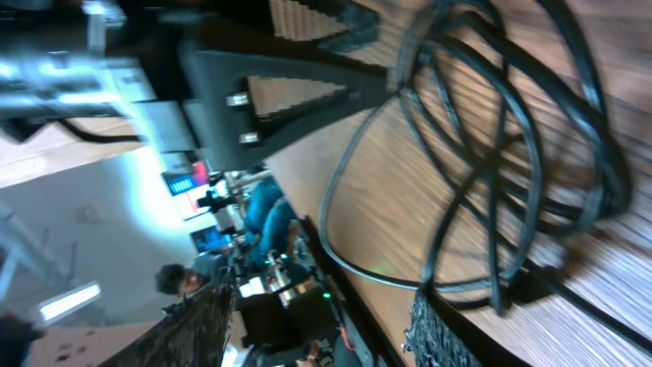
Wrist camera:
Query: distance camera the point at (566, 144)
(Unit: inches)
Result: 4.6 in.
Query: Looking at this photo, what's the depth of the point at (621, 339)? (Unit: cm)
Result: 12.6 cm.
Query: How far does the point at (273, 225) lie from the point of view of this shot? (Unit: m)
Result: 1.956 m.
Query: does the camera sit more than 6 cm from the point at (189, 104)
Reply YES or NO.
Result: YES.
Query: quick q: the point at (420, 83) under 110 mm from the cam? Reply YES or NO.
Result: NO.
